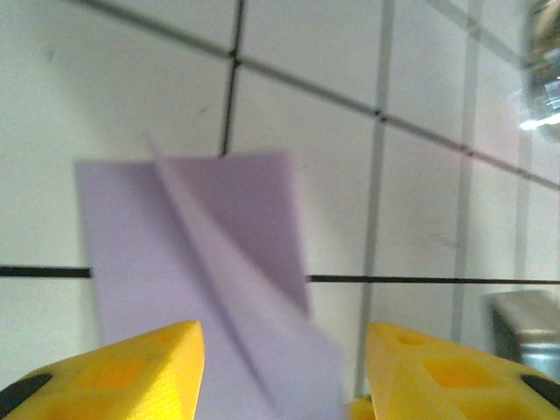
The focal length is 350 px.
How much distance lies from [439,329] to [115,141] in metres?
0.240

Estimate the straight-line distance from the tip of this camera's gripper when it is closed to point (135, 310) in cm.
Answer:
7.2

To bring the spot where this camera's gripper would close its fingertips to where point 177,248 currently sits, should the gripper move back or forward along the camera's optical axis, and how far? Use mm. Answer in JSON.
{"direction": "forward", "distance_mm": 52}

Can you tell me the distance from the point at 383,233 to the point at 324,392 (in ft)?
0.322

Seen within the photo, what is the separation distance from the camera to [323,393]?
18.8 centimetres

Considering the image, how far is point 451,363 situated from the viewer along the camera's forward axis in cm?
7.1

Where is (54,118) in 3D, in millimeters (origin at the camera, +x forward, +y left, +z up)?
(122, 80, 33)

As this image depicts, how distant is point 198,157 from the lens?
0.493 ft

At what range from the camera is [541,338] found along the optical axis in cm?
12.1

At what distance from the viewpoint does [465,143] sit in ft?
0.875

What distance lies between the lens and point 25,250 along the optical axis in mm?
117

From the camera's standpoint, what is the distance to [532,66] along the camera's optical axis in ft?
1.065

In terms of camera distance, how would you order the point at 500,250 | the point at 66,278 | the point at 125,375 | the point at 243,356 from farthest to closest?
the point at 500,250
the point at 243,356
the point at 66,278
the point at 125,375

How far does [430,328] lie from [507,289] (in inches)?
4.59

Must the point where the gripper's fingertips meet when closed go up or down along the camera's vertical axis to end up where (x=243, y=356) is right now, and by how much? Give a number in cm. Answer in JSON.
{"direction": "down", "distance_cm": 3.4}

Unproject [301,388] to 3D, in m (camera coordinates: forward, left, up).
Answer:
(0.180, -0.012, -0.092)

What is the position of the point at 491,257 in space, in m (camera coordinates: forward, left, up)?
(0.288, -0.178, -0.038)

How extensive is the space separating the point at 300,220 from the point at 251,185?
0.033 metres

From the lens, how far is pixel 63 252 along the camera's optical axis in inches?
4.85

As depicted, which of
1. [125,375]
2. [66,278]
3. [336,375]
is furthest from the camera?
[336,375]

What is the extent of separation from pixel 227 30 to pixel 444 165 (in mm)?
179

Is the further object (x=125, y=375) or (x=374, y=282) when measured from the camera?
(x=374, y=282)

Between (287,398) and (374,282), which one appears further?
(374,282)

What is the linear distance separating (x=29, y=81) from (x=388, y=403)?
147 millimetres

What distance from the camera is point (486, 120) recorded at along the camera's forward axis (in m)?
0.284

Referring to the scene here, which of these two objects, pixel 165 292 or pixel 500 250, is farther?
pixel 500 250

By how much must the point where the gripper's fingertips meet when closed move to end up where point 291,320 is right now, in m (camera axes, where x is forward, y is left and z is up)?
(0.084, -0.005, -0.021)
